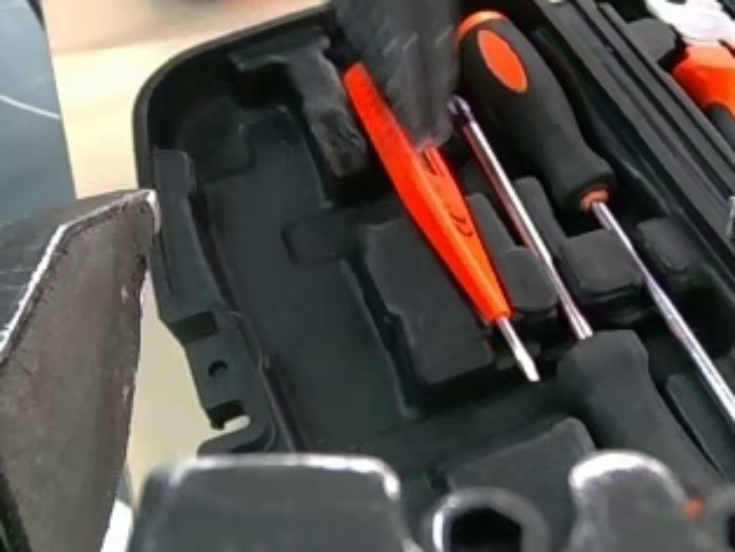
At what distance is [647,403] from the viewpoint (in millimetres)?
216

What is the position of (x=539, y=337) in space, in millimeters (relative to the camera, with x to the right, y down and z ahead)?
(44, 15, 239)

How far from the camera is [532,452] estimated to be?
8.39 inches

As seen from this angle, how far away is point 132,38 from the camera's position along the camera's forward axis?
35.4cm

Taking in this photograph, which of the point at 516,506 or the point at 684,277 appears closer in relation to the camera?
the point at 516,506

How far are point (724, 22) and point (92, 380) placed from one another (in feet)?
0.882

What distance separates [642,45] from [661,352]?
0.335 feet

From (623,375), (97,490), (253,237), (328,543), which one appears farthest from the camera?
(253,237)

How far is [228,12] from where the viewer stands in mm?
358

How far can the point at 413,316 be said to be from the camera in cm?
23.7

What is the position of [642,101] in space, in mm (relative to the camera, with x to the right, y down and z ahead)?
(82, -52, 273)

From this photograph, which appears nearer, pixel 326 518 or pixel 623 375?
pixel 326 518

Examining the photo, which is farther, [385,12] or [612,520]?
[385,12]

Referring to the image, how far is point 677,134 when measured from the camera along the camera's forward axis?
0.864 feet

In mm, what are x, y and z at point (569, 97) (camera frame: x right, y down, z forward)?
(63, -56, 284)

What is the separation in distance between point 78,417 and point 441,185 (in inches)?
7.52

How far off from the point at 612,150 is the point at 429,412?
0.095m

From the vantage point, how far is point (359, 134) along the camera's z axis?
280mm

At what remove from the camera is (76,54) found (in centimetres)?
35.2

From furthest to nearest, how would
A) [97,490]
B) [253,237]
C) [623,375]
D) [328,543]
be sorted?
[253,237] > [623,375] > [97,490] > [328,543]

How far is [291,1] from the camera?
1.178 ft

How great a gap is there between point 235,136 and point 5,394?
24.4 cm

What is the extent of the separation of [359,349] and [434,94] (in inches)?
2.82
